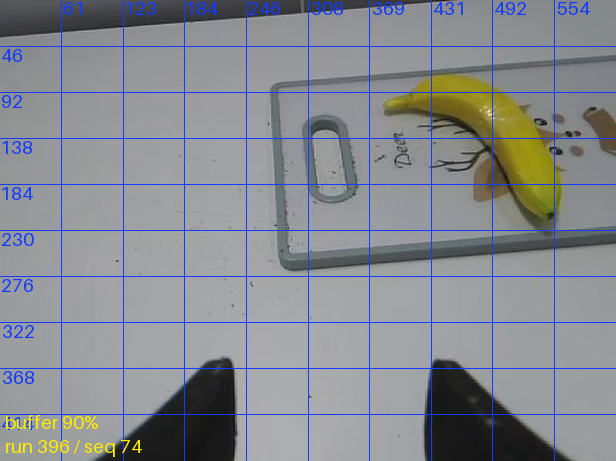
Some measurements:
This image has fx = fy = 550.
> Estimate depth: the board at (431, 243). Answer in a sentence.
The camera is separated from the board at (431, 243) by 41.7 cm.
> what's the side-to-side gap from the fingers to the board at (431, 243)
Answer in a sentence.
In the left-right direction, the board at (431, 243) is displaced from the claw by 7.9 cm to the right.
